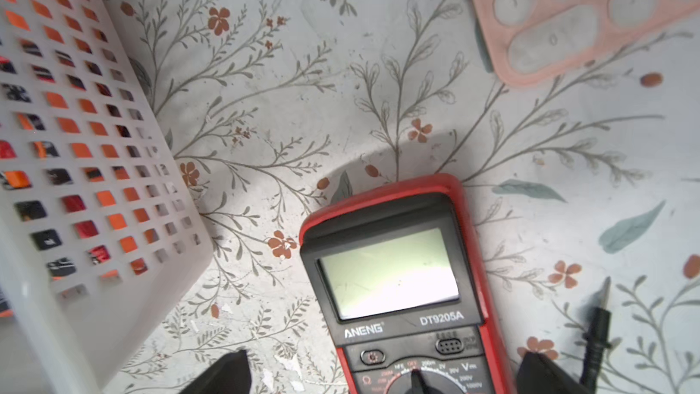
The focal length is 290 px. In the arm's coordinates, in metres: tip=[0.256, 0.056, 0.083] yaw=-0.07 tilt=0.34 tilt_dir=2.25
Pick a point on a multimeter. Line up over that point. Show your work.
Multimeter: at (392, 259)
Going straight down, the gripper lands at: (413, 291)
Error right in the picture ≈ -0.010 m
Error up in the picture ≈ 0.015 m
Picture right, in the arm's axes = (cos(yaw), sin(yaw)) = (cos(-0.07), sin(-0.07)) = (0.998, -0.070)
Picture up, in the arm's axes = (-sin(yaw), cos(yaw)) = (0.070, 0.998)
Move = error right × picture right + error up × picture up = -0.010 × (0.998, -0.070) + 0.015 × (0.070, 0.998) = (-0.009, 0.016) m
Goal = tip + move = (0.256, 0.056) + (-0.009, 0.016) = (0.247, 0.072) m
Length of the move = √((-0.009)² + 0.016²) = 0.018 m
Already lined up (within 0.02 m)? 0.018 < 0.02, so yes
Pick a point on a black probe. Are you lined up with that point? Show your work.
Black probe: at (596, 336)
Going straight down, the gripper lands at: (413, 291)
Error right in the picture ≈ 0.092 m
Error up in the picture ≈ -0.024 m
Picture right, in the arm's axes = (cos(yaw), sin(yaw)) = (cos(-0.07), sin(-0.07)) = (0.998, -0.070)
Picture up, in the arm's axes = (-sin(yaw), cos(yaw)) = (0.070, 0.998)
Move = error right × picture right + error up × picture up = 0.092 × (0.998, -0.070) + (-0.024) × (0.070, 0.998) = (0.090, -0.030) m
Goal = tip + move = (0.256, 0.056) + (0.090, -0.030) = (0.346, 0.026) m
Length of the move = √(0.090² + (-0.030)²) = 0.095 m
Lined up (within 0.02 m)? 0.095 ≥ 0.02, so no
